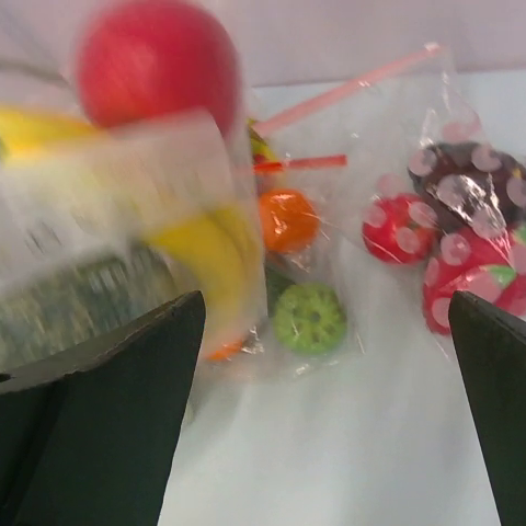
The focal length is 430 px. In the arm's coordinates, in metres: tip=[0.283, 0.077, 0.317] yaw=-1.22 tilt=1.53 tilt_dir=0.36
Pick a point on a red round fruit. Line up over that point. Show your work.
Red round fruit: pixel (400, 224)
Spot straight below the gripper: (425, 470)
Offset right in the image ≈ 0.017 m, ignoring height (the point only appears left of the landing spot because of the viewpoint)
Offset up in the image ≈ 0.191 m
Image right, in the arm's axes = (cos(yaw), sin(yaw)) = (cos(-1.22), sin(-1.22)) = (0.344, -0.939)
Image up, in the arm's axes = (-sin(yaw), cos(yaw)) = (0.939, 0.344)
Move = offset right × image right + offset up × image up = 0.017 × (0.344, -0.939) + 0.191 × (0.939, 0.344) = (0.185, 0.050) m
Target = tip + move = (0.283, 0.077) + (0.185, 0.050) = (0.468, 0.127) m
Length of the move = √(0.185² + 0.050²) = 0.192 m
Already lined up (within 0.02 m)? 0.192 ≥ 0.02, so no
